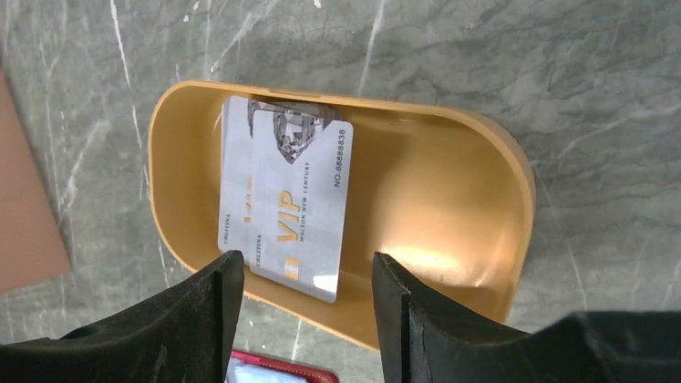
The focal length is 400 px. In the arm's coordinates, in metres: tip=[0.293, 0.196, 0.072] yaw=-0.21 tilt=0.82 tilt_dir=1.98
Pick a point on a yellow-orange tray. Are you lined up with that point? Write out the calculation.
Yellow-orange tray: at (448, 205)
Spot straight below the gripper: (373, 227)
Offset right in the image ~ 0.036 m
Offset up in the image ~ 0.015 m
Image right, in the arm's axes = (cos(yaw), sin(yaw)) = (cos(-0.21), sin(-0.21)) = (0.978, -0.208)
Image up, in the arm's axes = (-sin(yaw), cos(yaw)) = (0.208, 0.978)
Move = offset right * image right + offset up * image up = 0.036 * (0.978, -0.208) + 0.015 * (0.208, 0.978) = (0.038, 0.007) m
Goal = tip + move = (0.293, 0.196) + (0.038, 0.007) = (0.331, 0.203) m
Distance to move = sqrt(0.038**2 + 0.007**2) = 0.039 m
Lined up (within 0.02 m)? 0.039 >= 0.02, so no
